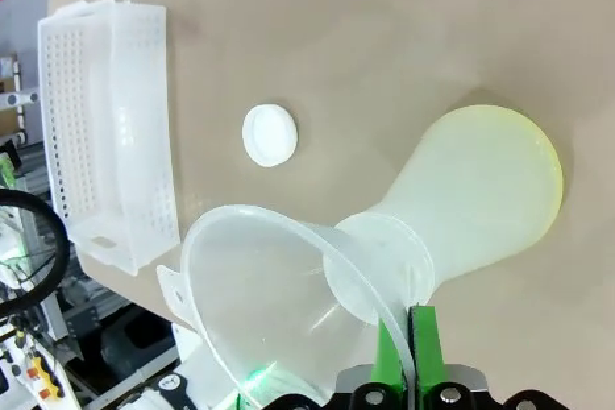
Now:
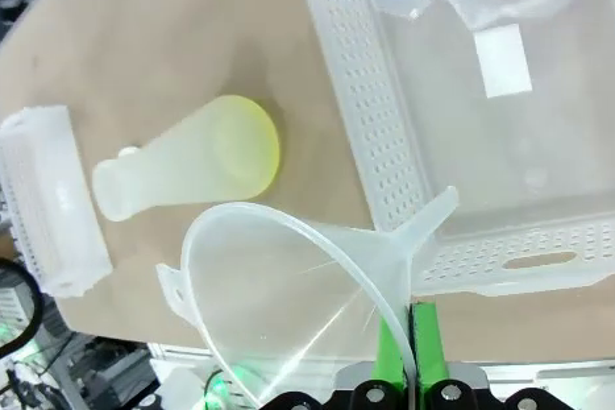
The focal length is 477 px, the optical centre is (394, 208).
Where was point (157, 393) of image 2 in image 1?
[181, 374]
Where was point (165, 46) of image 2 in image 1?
out of view
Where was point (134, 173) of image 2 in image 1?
[432, 249]
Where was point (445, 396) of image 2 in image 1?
on the gripper
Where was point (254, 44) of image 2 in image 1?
[560, 43]
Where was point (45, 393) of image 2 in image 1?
[20, 297]
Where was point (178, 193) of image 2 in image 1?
[458, 272]
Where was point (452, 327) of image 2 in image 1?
out of view
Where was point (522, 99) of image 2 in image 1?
out of view
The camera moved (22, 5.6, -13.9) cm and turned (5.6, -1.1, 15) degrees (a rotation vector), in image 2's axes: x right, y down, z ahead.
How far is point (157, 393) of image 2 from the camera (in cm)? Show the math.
In image 1: (181, 374)
Lens distortion: too large to triangulate
Estimated depth ≈ 80.9 cm
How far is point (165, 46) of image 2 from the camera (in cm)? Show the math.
In image 1: out of view, so can't triangulate
Estimated depth ≈ 47.7 cm
